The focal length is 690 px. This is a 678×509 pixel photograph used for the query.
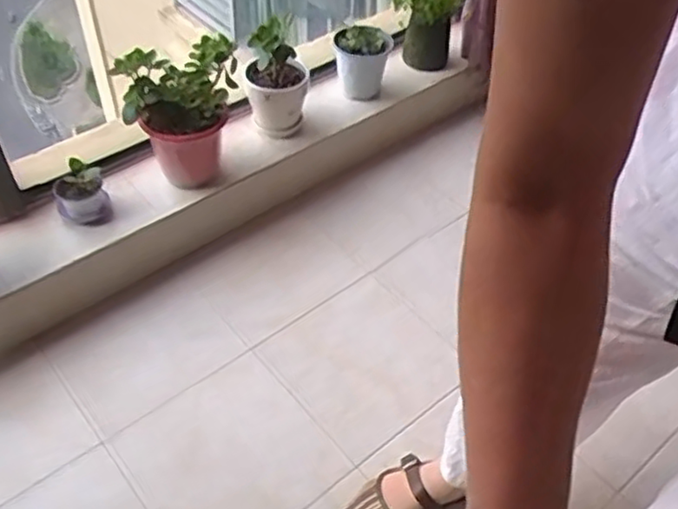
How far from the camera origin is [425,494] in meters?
1.02

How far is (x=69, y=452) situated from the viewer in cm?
110.2

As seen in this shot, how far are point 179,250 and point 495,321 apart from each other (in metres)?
1.08

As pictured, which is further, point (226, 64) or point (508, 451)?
point (226, 64)

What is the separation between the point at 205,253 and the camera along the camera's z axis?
4.549 ft

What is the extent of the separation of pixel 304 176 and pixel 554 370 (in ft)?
3.83

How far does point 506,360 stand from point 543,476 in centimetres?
7.0

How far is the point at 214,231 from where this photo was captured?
1398mm

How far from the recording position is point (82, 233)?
1.24m

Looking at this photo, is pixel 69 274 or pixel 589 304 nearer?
pixel 589 304

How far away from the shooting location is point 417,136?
1677 mm

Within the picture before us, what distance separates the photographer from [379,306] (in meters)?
1.34

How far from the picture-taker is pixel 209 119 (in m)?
1.25

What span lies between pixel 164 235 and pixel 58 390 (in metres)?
0.34

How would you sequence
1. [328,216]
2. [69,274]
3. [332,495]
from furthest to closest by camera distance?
[328,216]
[69,274]
[332,495]

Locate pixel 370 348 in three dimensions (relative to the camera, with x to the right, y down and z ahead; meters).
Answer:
(0.058, 0.175, 1.275)

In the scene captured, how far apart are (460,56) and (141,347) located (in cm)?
104.3

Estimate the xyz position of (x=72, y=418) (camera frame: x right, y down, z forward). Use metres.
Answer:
(-0.443, 0.272, 1.136)

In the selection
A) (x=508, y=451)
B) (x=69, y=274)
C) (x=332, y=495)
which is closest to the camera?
(x=508, y=451)

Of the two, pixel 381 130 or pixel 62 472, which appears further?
pixel 381 130

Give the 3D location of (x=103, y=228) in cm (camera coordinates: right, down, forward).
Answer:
(-43.1, -4.7, 125.6)

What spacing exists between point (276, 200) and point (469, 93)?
585 millimetres

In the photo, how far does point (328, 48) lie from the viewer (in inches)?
70.15
